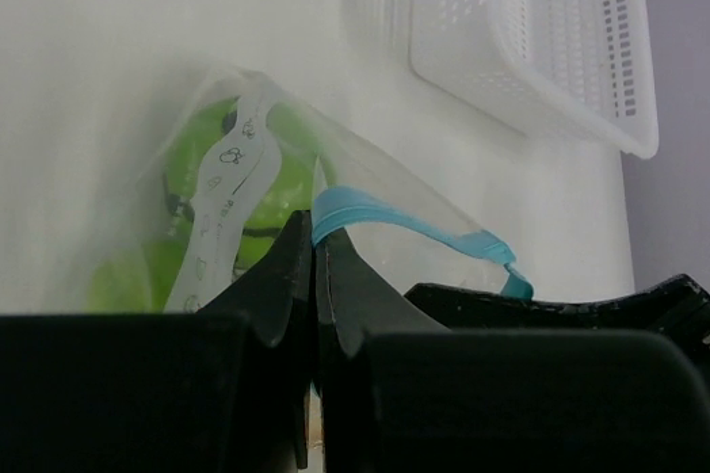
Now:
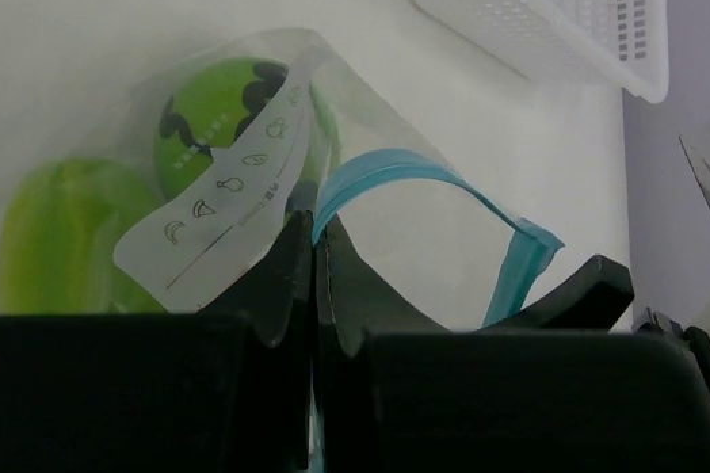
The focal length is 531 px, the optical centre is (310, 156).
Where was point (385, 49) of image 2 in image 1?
[388, 115]
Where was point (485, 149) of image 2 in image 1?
[487, 205]
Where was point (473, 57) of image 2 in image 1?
[472, 118]
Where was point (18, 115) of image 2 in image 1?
[61, 193]
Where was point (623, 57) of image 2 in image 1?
[616, 114]
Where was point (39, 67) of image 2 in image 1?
[80, 149]
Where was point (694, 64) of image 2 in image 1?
[688, 115]
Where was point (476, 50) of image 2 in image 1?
[474, 111]
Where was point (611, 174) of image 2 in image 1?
[614, 223]
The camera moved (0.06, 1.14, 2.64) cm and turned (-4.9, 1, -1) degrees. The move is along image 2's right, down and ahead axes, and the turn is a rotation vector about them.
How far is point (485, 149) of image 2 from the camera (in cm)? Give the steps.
Same point in image 1: (487, 205)
Lens distortion: small
Without the rotation = (487, 205) rotated by (4.9, -1, 1) degrees = (476, 162)
Parallax in y = 162 - 149 = 13 px
Pixels from centre = 162 - 156 = 6 px
Depth = (focal length * move down - pixels from centre * move ahead) / parallax = (531 * 1.14 - 6 * 2.64) / 13 = (605.34 - 15.84) / 13 = 589.5 / 13 = 45.3 cm
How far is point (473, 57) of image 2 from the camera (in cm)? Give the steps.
Same point in image 1: (472, 118)
Lens distortion: small
Without the rotation = (472, 118) rotated by (4.9, -1, 1) degrees = (464, 75)
Parallax in y = 75 - 57 = 18 px
Pixels from centre = 75 - 156 = -81 px
Depth = (focal length * move down - pixels from centre * move ahead) / parallax = (531 * 1.14 - (-81) * 2.64) / 18 = (605.34 - (-213.84)) / 18 = 819.18 / 18 = 45.5 cm
